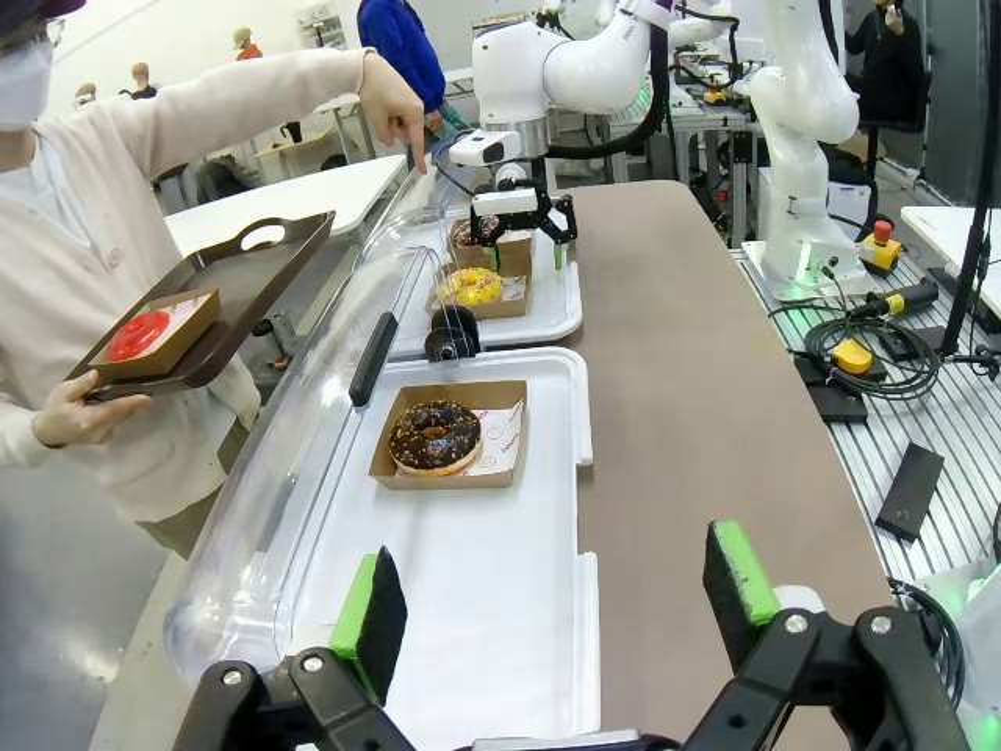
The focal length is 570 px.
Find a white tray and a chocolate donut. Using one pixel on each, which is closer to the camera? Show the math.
White tray: at (498, 657), depth ≈ 39.0 cm
Chocolate donut: at (435, 437), depth ≈ 55.4 cm
Comparison: 39.0 < 55.4
Answer: white tray
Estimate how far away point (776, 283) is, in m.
0.96
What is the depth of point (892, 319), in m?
0.81
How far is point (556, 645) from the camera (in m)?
0.39
